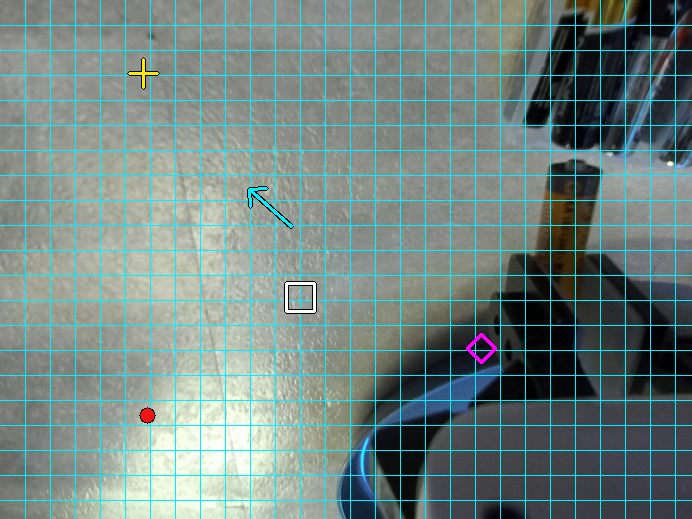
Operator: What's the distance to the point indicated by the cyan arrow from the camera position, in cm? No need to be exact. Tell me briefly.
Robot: About 20cm from the camera.
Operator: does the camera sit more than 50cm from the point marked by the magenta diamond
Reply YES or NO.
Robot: NO
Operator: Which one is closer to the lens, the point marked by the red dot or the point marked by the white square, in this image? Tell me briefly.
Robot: Closer: the point marked by the white square
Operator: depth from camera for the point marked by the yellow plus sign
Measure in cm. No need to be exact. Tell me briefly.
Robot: Looks like 18cm.
